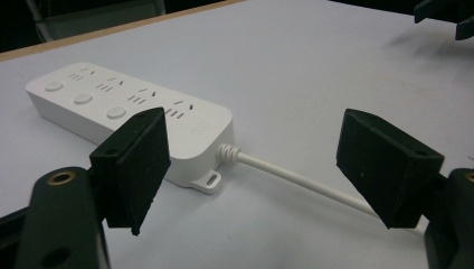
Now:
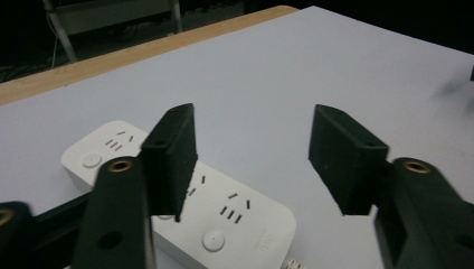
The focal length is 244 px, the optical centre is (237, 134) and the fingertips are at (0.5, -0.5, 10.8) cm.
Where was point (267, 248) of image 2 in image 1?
[203, 131]
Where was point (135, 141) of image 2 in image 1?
[96, 74]
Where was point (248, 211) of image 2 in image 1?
[190, 111]
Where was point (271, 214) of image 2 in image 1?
[210, 112]
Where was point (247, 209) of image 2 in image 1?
[190, 109]
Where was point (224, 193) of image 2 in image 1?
[170, 101]
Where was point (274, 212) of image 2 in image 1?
[213, 110]
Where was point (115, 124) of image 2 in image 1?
[79, 65]
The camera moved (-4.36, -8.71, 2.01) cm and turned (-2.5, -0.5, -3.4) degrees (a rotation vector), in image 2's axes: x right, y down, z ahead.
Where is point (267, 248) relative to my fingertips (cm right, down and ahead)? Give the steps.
In image 1: (203, 131)
Lens distortion: small
Corrected for the turn = (203, 131) rotated by (2.5, 0.5, 3.4) degrees = (206, 118)
Shift in y = 118 - 248 = -130 px
Pixels from centre = 118 - 134 = -16 px
Depth = (focal length × move down - pixels from centre × move ahead) / shift = (244 × (-8.71) - (-16) × 2.01) / (-130) = (-2125.24 - (-32.16)) / (-130) = -2093.08 / (-130) = 16.1 cm
Right of the camera = (x - centre x) × depth / focal length = (267 - 237) × 16.1 / 244 = 2.0 cm
Down from the camera = (y - centre y) × depth / focal length = (248 - 134) × 16.1 / 244 = 7.5 cm
Offset = (right, down, depth) - fingertips = (2.0, 7.5, 16.1) - (0.5, -0.5, 10.8) = (1.5, 8.0, 5.3) cm
Between the fingers? no
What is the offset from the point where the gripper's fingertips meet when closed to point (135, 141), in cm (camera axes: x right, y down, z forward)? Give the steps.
In image 1: (96, 74)
Lens distortion: small
Corrected for the turn = (96, 74) rotated by (2.5, 0.5, 3.4) degrees = (101, 55)
Shift in y = 55 - 141 = -86 px
Pixels from centre = 55 - 134 = -79 px
Depth = (focal length × move down - pixels from centre × move ahead) / shift = (244 × (-8.71) - (-79) × 2.01) / (-86) = (-2125.24 - (-158.79)) / (-86) = -1966.45 / (-86) = 22.9 cm
Right of the camera = (x - centre x) × depth / focal length = (135 - 237) × 22.9 / 244 = -9.6 cm
Down from the camera = (y - centre y) × depth / focal length = (141 - 134) × 22.9 / 244 = 0.7 cm
Offset = (right, down, depth) - fingertips = (-9.6, 0.7, 22.9) - (0.5, -0.5, 10.8) = (-10.1, 1.2, 12.1) cm
Between the fingers? no
